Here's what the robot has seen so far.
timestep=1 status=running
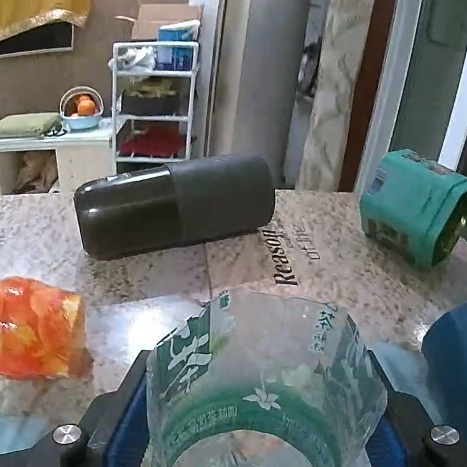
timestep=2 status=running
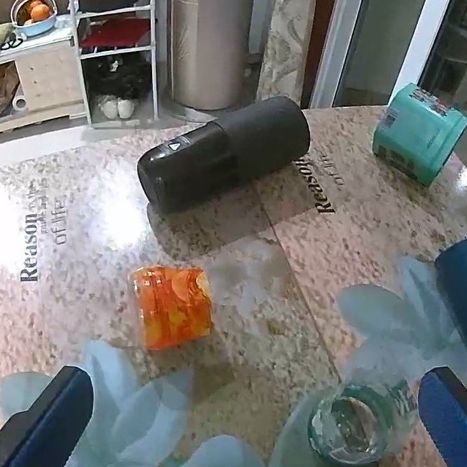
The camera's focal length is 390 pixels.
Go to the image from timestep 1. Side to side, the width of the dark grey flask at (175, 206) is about 3 in.
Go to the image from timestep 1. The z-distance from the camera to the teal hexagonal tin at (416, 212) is 14 in.
